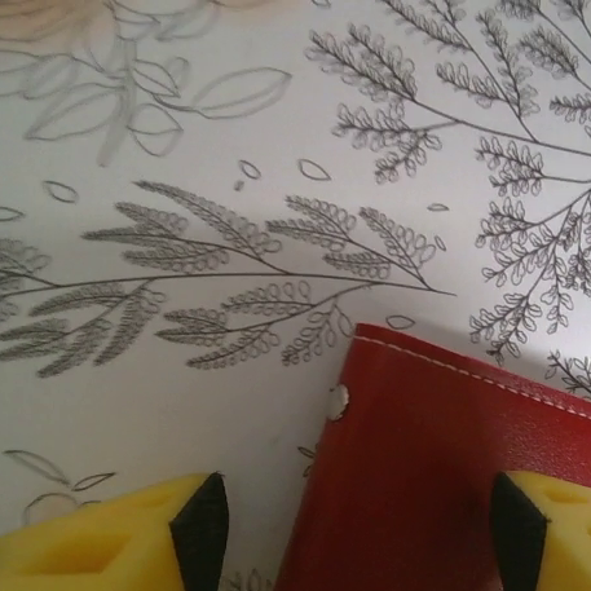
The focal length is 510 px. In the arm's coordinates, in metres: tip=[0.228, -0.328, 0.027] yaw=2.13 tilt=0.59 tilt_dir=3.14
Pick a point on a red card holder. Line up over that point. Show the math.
Red card holder: pixel (391, 539)
Where the gripper would land: (358, 495)
Gap right in the image ≈ 0.006 m
Gap up in the image ≈ -0.009 m
Image right, in the arm's axes = (cos(yaw), sin(yaw)) = (cos(2.13), sin(2.13)) = (-0.531, 0.848)
Image up, in the arm's axes = (-sin(yaw), cos(yaw)) = (-0.848, -0.531)
Move = gap right × image right + gap up × image up = 0.006 × (-0.531, 0.848) + (-0.009) × (-0.848, -0.531) = (0.004, 0.010) m
New position = tip + move = (0.228, -0.328) + (0.004, 0.010) = (0.232, -0.318) m
Length of the move = √(0.004² + 0.010²) = 0.011 m
Lined up to begin with (within 0.02 m)? 0.011 < 0.02, so yes
